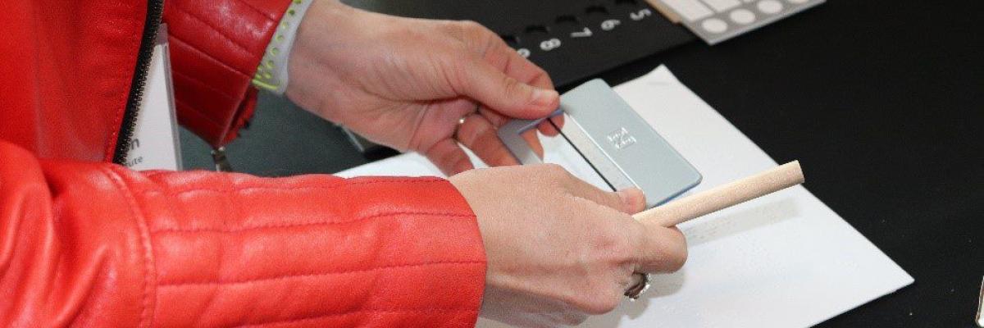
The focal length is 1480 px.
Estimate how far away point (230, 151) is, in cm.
104.0
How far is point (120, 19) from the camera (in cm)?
81.4
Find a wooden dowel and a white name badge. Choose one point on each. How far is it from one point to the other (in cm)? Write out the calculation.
Wooden dowel: pixel (723, 196), depth ≈ 81.6 cm
White name badge: pixel (157, 116), depth ≈ 91.0 cm
Difference in the image plane ≈ 33.7 cm
Depth difference = 91.0 - 81.6 = 9.4 cm
Total distance = √(difference in the image plane² + depth difference²) = √(33.7² + 9.4²) = 35.0 cm
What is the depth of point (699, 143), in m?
1.026
